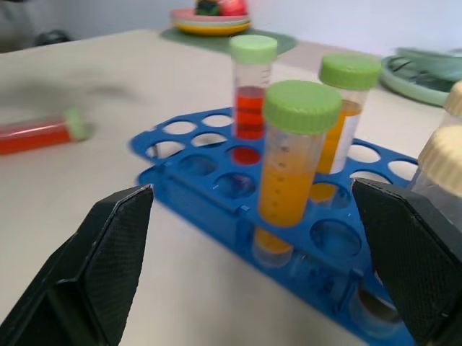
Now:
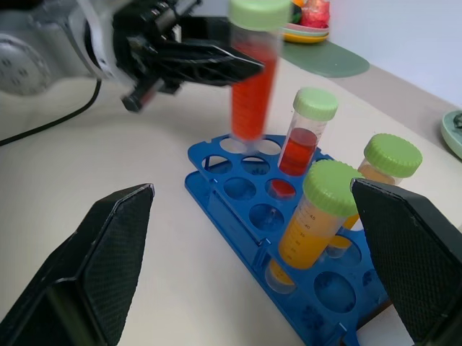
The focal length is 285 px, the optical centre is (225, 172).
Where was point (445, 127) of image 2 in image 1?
[385, 72]
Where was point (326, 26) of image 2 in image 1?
[246, 13]
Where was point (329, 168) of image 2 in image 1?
[287, 85]
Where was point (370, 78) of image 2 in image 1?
[302, 50]
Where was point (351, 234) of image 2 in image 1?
[333, 178]
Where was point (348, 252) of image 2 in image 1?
[336, 196]
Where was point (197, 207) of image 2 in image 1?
[158, 206]
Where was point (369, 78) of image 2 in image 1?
[301, 50]
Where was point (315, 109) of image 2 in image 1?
[255, 51]
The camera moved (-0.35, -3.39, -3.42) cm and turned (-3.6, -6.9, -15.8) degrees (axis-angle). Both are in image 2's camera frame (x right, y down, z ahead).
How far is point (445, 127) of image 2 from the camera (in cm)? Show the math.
In image 1: (385, 72)
Lens distortion: too large to triangulate
Depth: about 42.5 cm
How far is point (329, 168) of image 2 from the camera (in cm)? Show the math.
In image 1: (287, 85)
Lens distortion: small
Without the rotation = (287, 85) rotated by (3.6, 6.9, 15.8) degrees = (351, 88)
Disparity in y = 88 - 168 = -80 px
Pixels from centre = 88 - 172 = -84 px
Depth = (focal length * move down - pixels from centre * move ahead) / disparity = (285 * (-3.39) - (-84) * (-3.42)) / (-80) = (-966.15 - 287.28) / (-80) = -1253.43 / (-80) = 15.7 cm
